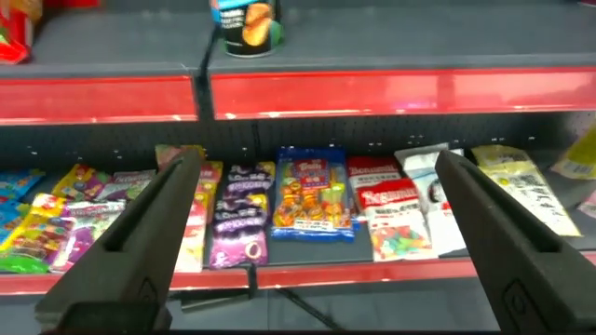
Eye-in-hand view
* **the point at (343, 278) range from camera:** 57.8 centimetres
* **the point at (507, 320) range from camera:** 8.5 centimetres
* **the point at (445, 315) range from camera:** 87.4 centimetres
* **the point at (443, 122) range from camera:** 71.1 centimetres
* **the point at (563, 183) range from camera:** 69.0 centimetres
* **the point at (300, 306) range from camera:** 86.1 centimetres
